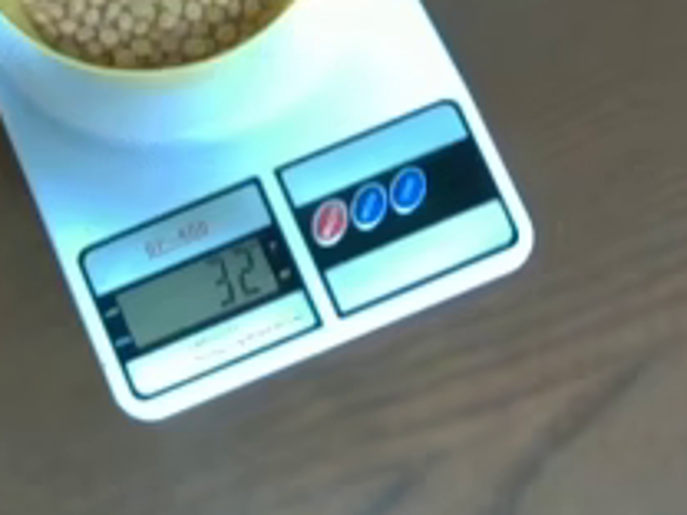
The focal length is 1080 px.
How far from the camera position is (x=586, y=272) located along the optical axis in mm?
395

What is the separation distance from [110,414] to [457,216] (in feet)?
0.445

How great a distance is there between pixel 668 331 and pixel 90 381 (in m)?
0.197

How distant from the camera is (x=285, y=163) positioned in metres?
0.369

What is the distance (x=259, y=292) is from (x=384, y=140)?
6.7 cm

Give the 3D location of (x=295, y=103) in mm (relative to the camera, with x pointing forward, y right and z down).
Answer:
(372, -18, -53)

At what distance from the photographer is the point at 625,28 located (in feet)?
1.378

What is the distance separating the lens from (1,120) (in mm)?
384

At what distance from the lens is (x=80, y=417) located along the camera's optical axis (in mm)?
362

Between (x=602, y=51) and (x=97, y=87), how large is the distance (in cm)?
19.4

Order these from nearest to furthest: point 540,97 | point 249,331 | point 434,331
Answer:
point 249,331, point 434,331, point 540,97

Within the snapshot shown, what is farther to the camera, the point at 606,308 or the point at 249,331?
the point at 606,308

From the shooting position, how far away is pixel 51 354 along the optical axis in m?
0.366

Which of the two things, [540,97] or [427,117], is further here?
[540,97]

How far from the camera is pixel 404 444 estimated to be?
0.373 meters

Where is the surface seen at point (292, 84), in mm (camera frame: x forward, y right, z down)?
(367, -18, -59)

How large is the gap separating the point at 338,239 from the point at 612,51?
0.129m

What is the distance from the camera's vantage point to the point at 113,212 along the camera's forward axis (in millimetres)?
358

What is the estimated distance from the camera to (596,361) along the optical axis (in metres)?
0.388

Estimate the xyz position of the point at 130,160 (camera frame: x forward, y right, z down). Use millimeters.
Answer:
(361, -73, -33)

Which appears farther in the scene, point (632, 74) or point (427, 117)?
point (632, 74)

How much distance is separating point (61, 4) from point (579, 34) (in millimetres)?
191

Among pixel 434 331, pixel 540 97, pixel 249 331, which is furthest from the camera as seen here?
pixel 540 97
